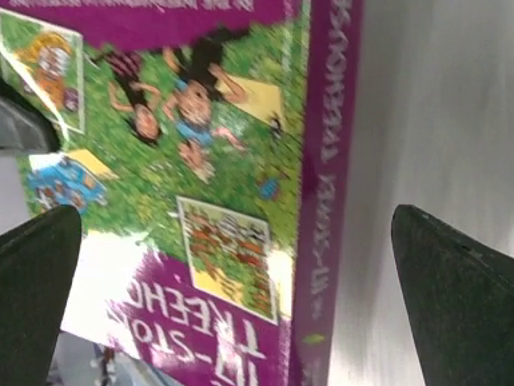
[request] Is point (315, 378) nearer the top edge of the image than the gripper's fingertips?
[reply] No
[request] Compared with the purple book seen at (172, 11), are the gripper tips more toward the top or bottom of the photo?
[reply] Bottom
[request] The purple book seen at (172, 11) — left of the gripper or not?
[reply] Yes
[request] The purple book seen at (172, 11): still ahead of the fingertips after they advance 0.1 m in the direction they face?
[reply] No
